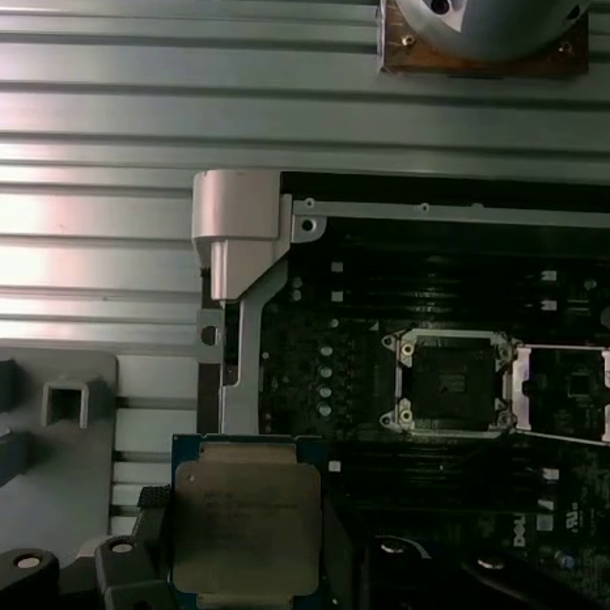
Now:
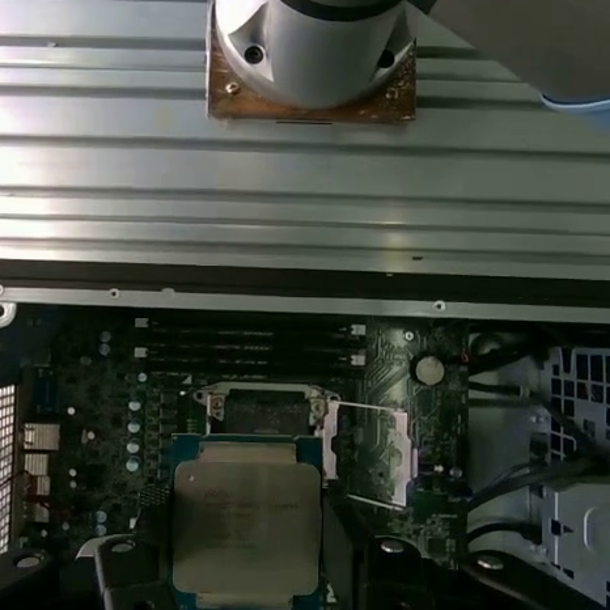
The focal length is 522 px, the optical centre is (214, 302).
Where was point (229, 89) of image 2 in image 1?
[405, 42]
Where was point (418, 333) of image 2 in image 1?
[600, 282]
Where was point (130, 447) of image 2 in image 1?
[322, 391]
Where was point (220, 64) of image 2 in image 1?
[395, 17]
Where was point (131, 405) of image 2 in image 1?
[323, 350]
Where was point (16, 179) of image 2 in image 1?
[189, 130]
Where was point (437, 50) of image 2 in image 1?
[606, 5]
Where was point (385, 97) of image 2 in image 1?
[558, 51]
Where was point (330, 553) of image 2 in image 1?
on the gripper
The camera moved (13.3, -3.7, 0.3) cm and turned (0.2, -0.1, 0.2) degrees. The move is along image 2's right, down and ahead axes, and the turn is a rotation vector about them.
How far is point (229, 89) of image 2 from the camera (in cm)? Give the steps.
Match in image 1: (405, 42)
Lens distortion: small
Corrected for the turn = (405, 42) rotated by (-0.2, 0.1, -0.2) degrees = (405, 43)
Shift in x = 405 - 229 = 176 px
Pixels from centre = 405 - 214 = 191 px
Depth = (focal length * move right - pixels from centre * move ahead) / shift = (522 * 13.3 - 191 * 0.3) / 176 = (6942.6 - 57.3) / 176 = 6885.3 / 176 = 39.1 cm
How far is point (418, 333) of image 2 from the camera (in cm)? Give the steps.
Match in image 1: (600, 282)
Lens distortion: small
Corrected for the turn = (600, 282) rotated by (-0.2, 0.1, -0.2) degrees = (601, 282)
Shift in x = 601 - 418 = 183 px
Pixels from centre = 601 - 214 = 387 px
Depth = (focal length * move right - pixels from centre * move ahead) / shift = (522 * 13.3 - 387 * 0.3) / 183 = (6942.6 - 116.1) / 183 = 6826.5 / 183 = 37.3 cm
